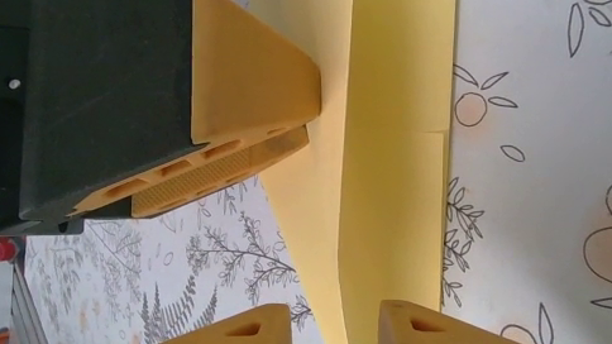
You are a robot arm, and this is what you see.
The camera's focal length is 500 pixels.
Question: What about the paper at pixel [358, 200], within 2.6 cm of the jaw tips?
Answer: no

